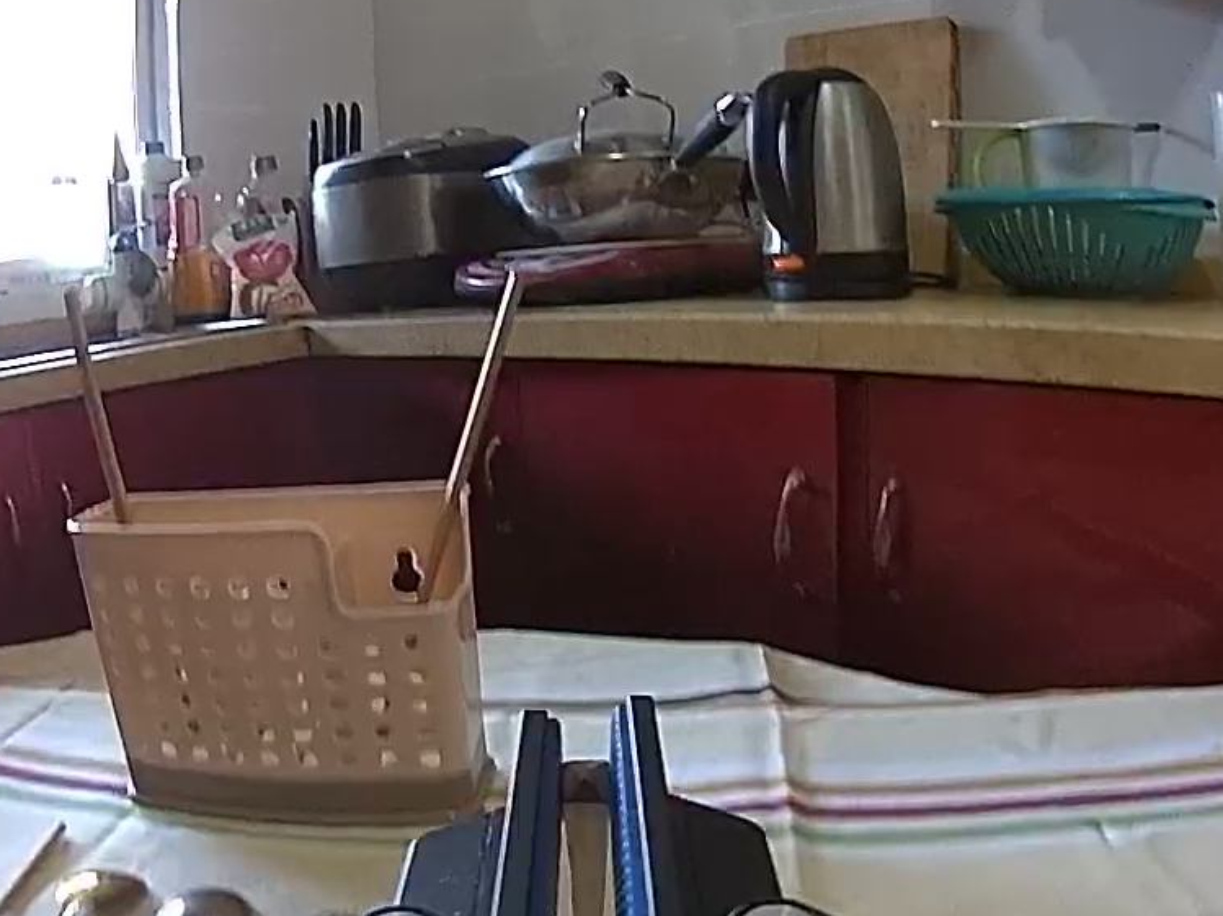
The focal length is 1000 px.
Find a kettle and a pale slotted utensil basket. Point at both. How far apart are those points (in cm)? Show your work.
Kettle: at (822, 154), depth ≈ 89.0 cm
Pale slotted utensil basket: at (278, 676), depth ≈ 42.6 cm
Offset in the image plane ≈ 54.2 cm
Depth offset = 89.0 - 42.6 = 46.4 cm
Straight-line distance = √(offset in the image plane² + depth offset²) = √(54.2² + 46.4²) = 71.3 cm
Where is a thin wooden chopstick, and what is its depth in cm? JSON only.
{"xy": [51, 840], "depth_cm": 41.9}
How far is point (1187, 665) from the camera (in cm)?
62.7
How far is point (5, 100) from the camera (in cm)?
145.4
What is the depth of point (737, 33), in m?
1.355
